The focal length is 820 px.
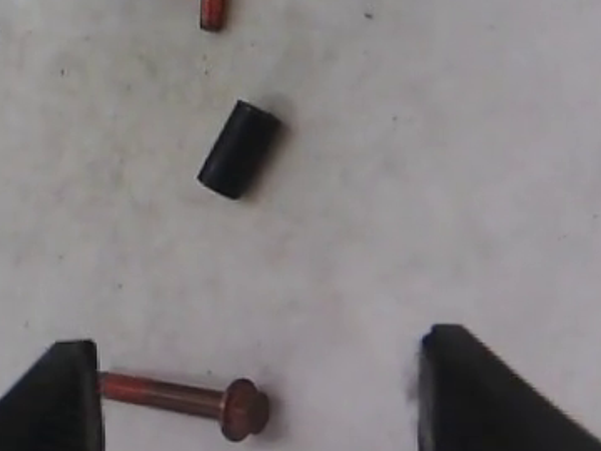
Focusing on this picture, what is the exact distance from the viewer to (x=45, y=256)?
337 millimetres

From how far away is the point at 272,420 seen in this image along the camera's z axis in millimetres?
286

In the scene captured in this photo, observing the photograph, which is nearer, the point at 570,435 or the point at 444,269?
the point at 570,435

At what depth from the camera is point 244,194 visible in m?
0.299

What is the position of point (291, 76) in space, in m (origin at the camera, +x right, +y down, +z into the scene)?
(-0.003, -0.054, 0.295)

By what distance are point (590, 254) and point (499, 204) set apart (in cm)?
2.9

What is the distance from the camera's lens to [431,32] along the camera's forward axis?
10.76 inches

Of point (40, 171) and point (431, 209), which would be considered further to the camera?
point (40, 171)

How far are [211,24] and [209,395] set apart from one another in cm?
13.5

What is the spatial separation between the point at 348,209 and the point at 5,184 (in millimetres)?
161

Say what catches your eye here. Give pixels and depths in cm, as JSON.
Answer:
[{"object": "bare copper bolt", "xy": [182, 401], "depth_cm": 28.9}]

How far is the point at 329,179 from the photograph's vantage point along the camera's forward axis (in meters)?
0.285

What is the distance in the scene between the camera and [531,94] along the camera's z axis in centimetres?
25.8

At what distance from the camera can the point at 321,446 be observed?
0.911 feet

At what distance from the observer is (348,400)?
27.5cm

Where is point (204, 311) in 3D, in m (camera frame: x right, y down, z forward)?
(-0.035, 0.031, 0.301)

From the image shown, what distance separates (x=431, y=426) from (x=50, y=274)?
0.268 m
